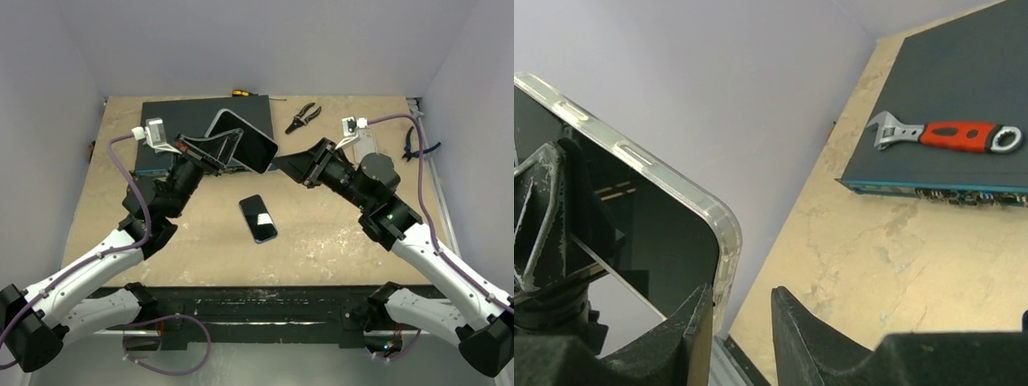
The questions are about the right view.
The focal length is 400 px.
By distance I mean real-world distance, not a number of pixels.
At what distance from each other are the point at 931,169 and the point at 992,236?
110 millimetres

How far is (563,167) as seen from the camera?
175 mm

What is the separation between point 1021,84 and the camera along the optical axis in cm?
47.9

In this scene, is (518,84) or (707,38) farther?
(707,38)

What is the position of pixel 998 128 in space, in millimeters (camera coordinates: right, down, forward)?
(255, -72, 462)

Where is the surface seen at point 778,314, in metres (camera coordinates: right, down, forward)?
(0.002, 0.034, 0.112)

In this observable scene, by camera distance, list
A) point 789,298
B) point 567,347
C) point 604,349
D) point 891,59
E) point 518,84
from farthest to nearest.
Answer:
point 891,59
point 604,349
point 518,84
point 789,298
point 567,347

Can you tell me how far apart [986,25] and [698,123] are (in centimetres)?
48.8

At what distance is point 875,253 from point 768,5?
52.3 cm

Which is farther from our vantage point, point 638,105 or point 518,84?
point 638,105

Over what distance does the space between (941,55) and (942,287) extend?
13.90 inches

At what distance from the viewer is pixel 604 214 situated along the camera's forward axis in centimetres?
18.4

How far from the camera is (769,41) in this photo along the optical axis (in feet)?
2.63

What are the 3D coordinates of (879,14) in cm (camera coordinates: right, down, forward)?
(21.8, -36.2, 82.8)

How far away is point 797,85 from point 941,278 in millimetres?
502

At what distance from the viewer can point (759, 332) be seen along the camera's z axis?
724mm

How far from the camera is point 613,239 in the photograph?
0.619 feet

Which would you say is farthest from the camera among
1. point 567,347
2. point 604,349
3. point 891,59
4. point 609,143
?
point 891,59

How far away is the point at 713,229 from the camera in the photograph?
0.437 ft

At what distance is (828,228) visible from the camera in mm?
709

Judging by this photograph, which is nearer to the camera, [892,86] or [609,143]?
[609,143]

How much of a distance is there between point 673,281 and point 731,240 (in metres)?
0.04

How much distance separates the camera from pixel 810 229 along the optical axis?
0.75 m
